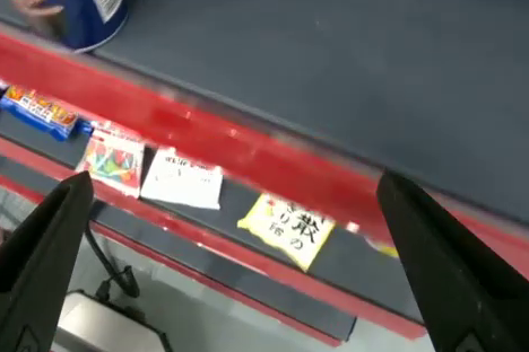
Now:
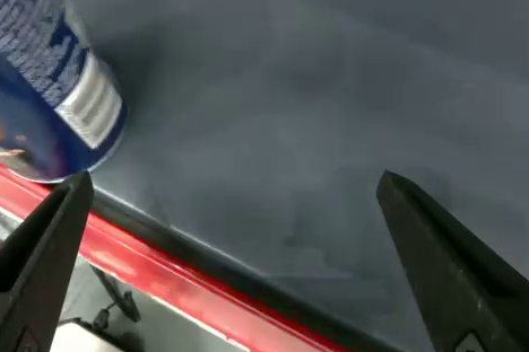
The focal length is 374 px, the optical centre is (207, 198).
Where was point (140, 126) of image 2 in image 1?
[138, 12]
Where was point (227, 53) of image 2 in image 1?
out of view
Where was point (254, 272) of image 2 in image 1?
[219, 93]
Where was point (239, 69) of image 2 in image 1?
out of view
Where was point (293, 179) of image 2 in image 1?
[245, 38]
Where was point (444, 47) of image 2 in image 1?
out of view
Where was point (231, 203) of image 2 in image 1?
[202, 54]
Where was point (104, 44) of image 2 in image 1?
out of view
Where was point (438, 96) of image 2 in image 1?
out of view
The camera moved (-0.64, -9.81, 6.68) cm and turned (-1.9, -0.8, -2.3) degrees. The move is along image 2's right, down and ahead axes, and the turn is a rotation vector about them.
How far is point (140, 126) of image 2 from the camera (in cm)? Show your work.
Same point in image 1: (138, 12)
Lens distortion: small
With the camera's turn undone = (138, 12) rotated by (1.9, 0.8, 2.3) degrees = (150, -6)
Disparity in y = -6 − 126 = -132 px
Pixels from centre = -6 − 198 = -204 px
Depth = (focal length × move down − pixels from centre × move ahead) / disparity = (374 × (-9.81) − (-204) × 6.68) / (-132) = (-3668.94 − (-1362.72)) / (-132) = -2306.22 / (-132) = 17.5 cm
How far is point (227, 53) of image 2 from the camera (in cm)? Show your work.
Same point in image 1: out of view, so can't triangulate
Estimated depth ≈ 18.1 cm
